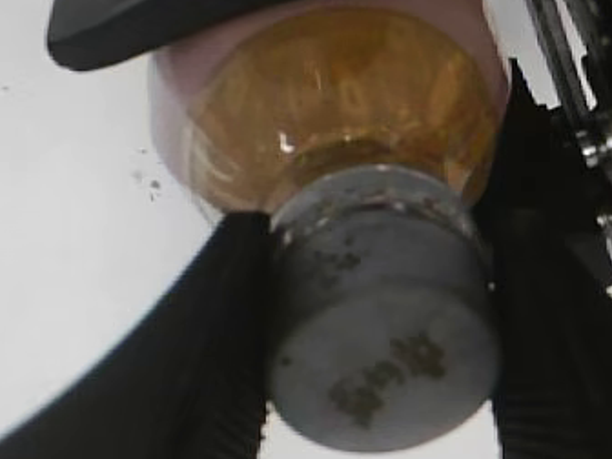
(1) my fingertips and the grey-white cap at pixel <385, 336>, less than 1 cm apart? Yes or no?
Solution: no
